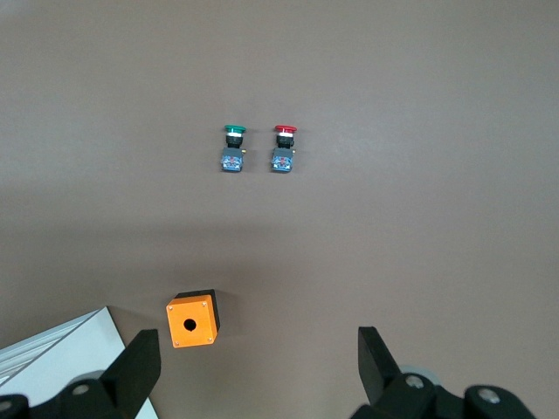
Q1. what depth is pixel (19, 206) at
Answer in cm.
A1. around 62.6 cm

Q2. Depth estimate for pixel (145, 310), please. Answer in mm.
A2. around 646 mm

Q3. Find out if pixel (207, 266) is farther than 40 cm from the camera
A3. yes

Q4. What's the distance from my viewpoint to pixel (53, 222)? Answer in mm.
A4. around 629 mm

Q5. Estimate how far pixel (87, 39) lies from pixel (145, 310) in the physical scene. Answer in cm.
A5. around 50.3 cm

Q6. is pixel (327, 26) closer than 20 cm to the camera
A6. no

